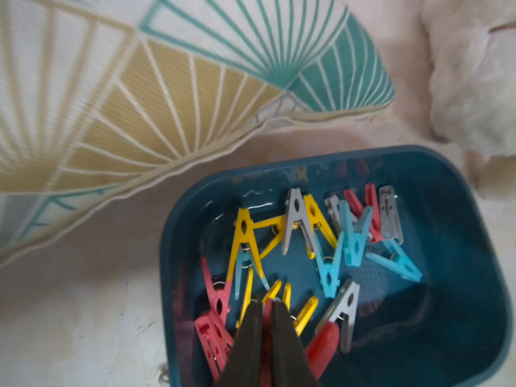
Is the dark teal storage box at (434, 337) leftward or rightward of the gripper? right
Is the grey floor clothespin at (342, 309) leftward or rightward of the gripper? right
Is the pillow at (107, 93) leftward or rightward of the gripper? left
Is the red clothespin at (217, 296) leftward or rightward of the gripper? left
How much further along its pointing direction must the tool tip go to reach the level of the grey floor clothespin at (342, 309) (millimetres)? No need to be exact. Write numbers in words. sixty-six millimetres
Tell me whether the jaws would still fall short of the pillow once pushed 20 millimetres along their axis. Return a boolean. true
